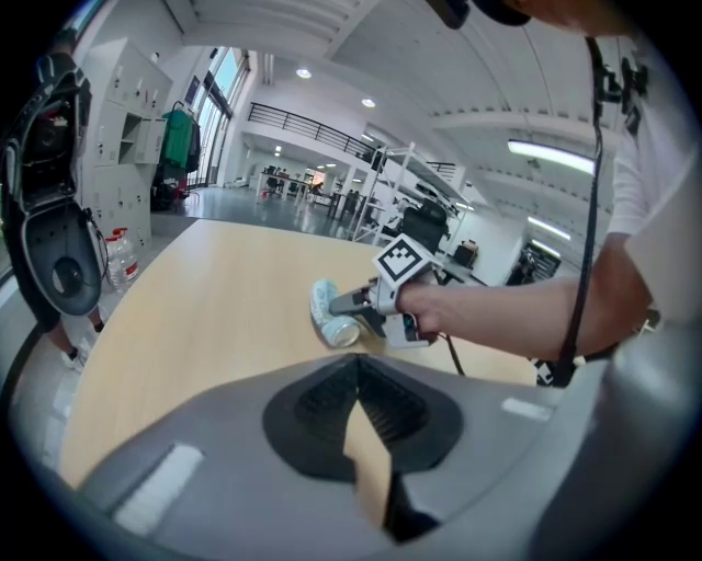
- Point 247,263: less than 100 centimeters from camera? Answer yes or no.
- Yes
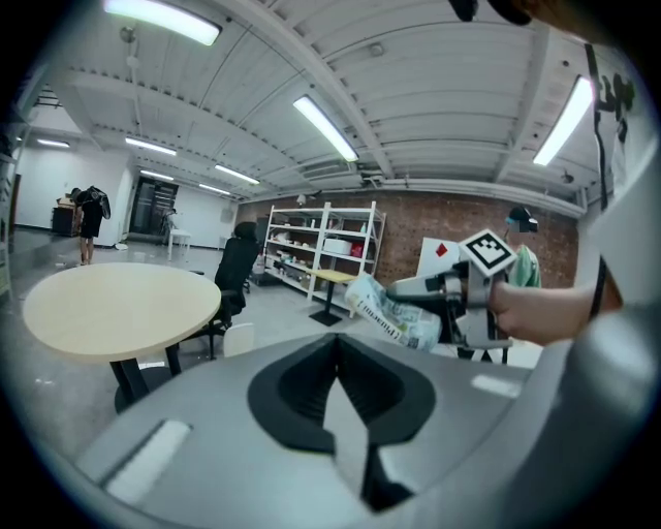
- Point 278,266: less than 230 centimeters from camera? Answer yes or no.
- No
